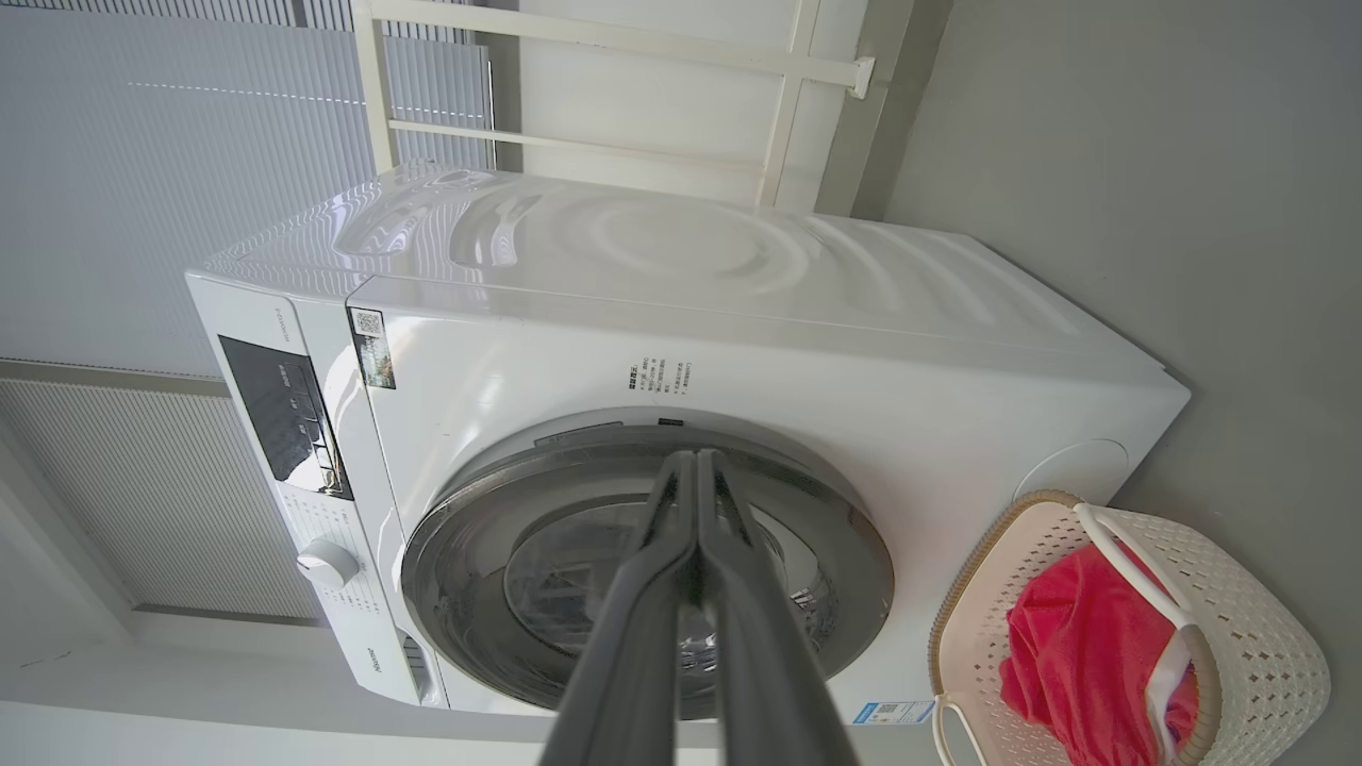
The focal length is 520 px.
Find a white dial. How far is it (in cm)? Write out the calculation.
Position in the image: (328, 565)
Endpoints: (308, 545), (345, 582)
Apparent span = √((345 − 308)² + (582 − 545)²) = 52 px
Actual span ≈ 5.3 cm
Distance from the camera = focal length × actual span ÷ apparent span = 520 × 5.3 ÷ 52 = 53.0 cm
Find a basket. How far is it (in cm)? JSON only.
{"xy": [1236, 650], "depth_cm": 31.2}
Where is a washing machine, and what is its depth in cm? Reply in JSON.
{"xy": [494, 333], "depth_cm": 40.2}
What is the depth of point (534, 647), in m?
0.571
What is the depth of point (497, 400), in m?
0.425
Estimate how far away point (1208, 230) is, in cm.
48.2
